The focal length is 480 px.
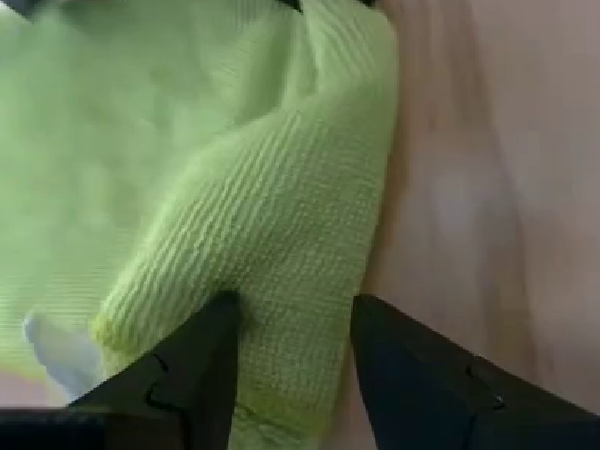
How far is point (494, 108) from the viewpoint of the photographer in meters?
0.12

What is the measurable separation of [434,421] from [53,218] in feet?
0.46

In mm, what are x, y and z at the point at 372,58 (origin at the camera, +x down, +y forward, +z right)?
(-43, 125, 18)

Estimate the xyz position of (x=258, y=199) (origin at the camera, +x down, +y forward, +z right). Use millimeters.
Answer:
(-6, 108, -10)

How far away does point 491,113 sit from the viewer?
121 mm

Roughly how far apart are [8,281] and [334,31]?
0.13 metres

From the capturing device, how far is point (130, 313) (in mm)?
103

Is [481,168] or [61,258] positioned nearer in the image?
[481,168]

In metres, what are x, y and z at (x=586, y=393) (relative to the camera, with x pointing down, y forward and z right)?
(0.035, 0.103, 0.060)

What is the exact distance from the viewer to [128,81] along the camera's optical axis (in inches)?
6.37

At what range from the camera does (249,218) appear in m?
0.11

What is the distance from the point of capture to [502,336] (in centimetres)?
11.0

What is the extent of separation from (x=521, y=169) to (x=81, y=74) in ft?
0.48

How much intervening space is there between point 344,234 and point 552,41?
68 millimetres

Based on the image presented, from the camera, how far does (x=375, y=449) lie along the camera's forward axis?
11.3 cm

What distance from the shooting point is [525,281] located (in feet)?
0.36

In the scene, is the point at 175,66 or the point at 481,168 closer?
the point at 481,168

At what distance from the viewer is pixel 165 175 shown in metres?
0.15

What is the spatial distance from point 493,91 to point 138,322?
0.332 feet

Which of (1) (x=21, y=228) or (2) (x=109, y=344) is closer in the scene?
(2) (x=109, y=344)

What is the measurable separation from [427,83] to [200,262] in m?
0.07
